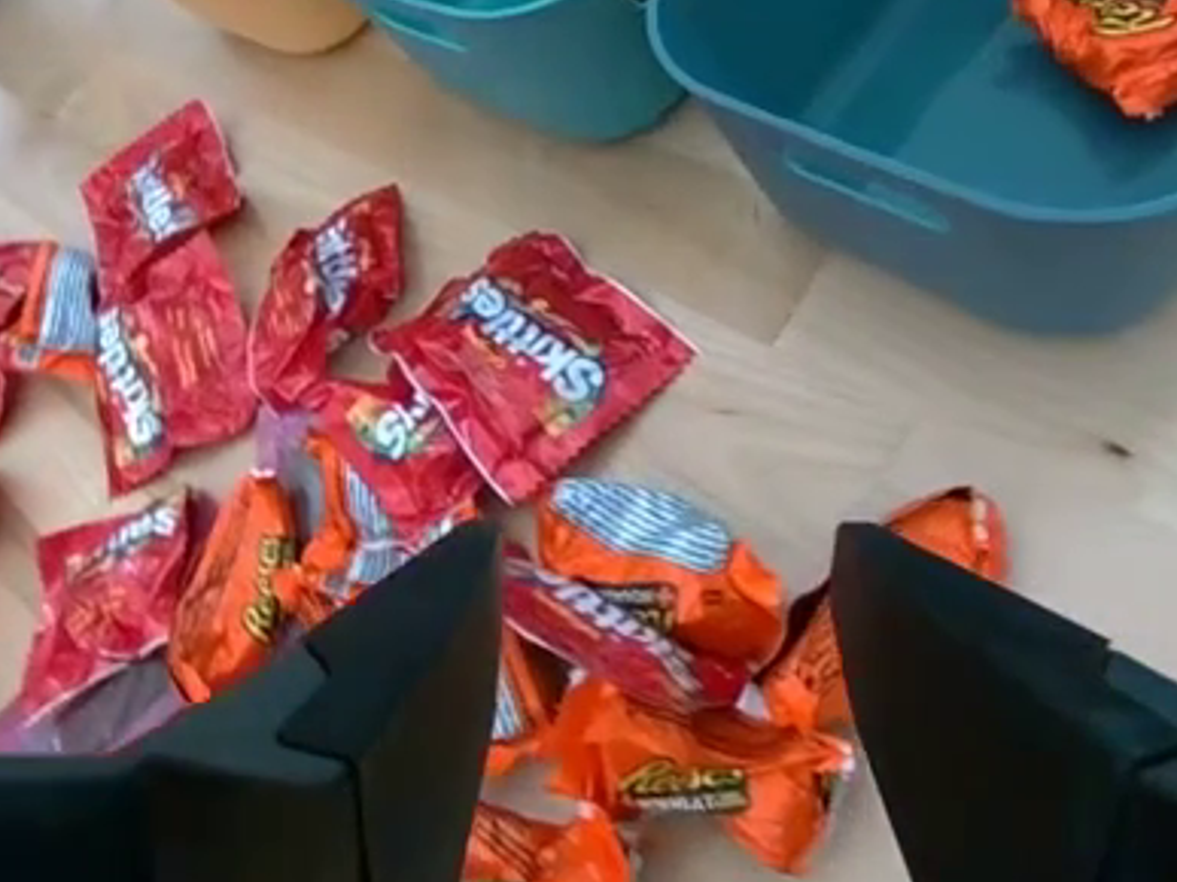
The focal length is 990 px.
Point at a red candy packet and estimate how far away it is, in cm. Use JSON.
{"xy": [536, 354], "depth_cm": 29.5}
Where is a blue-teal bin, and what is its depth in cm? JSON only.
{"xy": [923, 141], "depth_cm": 29.0}
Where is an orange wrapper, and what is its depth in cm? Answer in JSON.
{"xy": [1154, 19], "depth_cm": 25.7}
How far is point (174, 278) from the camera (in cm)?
38.2
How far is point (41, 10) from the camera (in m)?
0.559
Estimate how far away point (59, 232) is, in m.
0.451
